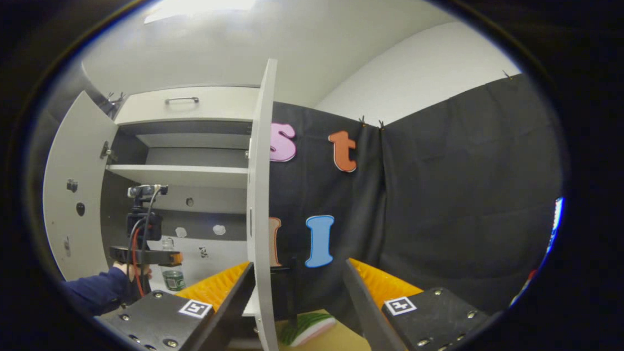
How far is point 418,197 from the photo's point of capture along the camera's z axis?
822 mm

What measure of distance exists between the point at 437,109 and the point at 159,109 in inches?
49.46

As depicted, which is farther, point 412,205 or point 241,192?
point 412,205

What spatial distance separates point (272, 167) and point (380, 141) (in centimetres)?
77.6

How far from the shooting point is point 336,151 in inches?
38.54

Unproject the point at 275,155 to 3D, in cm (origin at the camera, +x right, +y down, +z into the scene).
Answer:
(-17.0, -10.7, 81.4)

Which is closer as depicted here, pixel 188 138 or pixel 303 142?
pixel 188 138

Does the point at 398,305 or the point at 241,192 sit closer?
the point at 398,305

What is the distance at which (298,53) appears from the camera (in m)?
1.335

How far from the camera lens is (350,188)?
977 millimetres

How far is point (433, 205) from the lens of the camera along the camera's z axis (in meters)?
0.729

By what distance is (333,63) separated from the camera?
1488mm

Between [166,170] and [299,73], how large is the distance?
5.957 feet

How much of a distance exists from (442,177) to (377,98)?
945mm

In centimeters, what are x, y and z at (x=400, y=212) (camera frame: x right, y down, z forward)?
(50.4, 22.2, 89.5)

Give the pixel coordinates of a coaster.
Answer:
(308, 326)

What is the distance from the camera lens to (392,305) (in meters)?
0.061

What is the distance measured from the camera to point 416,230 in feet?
2.542
